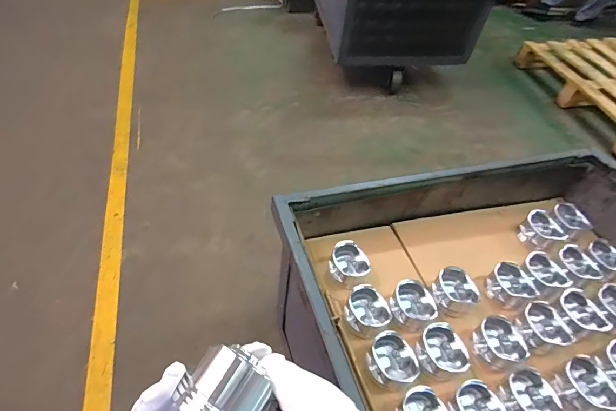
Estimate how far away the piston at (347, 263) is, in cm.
69.1
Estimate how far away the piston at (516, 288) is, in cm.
68.8
